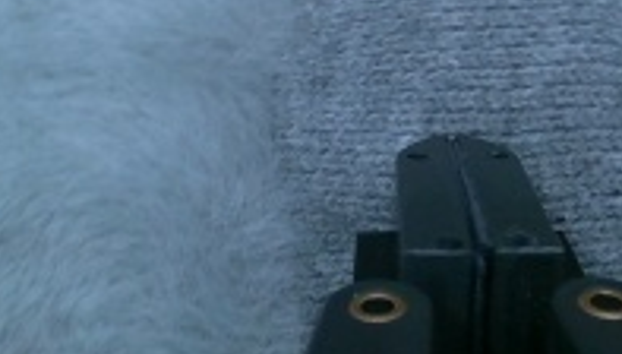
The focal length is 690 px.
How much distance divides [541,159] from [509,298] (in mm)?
39

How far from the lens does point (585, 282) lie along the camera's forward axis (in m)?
0.070

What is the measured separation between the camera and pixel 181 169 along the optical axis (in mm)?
118

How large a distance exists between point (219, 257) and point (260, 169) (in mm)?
18

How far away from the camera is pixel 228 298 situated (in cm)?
10.6

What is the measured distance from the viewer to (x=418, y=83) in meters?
0.116

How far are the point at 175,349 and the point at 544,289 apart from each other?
0.054 m

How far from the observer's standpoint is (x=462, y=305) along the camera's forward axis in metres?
0.075

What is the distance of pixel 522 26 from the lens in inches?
4.52

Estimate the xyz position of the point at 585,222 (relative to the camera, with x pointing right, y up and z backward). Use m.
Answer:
(0.042, -0.007, -0.100)

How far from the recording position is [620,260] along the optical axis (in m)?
0.097

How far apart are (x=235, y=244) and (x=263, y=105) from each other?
2.8 cm

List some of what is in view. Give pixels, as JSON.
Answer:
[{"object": "ribbed knit cuff", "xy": [468, 67]}]

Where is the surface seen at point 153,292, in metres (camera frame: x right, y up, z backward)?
(-0.023, -0.017, -0.106)

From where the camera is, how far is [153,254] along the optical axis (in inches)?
4.29
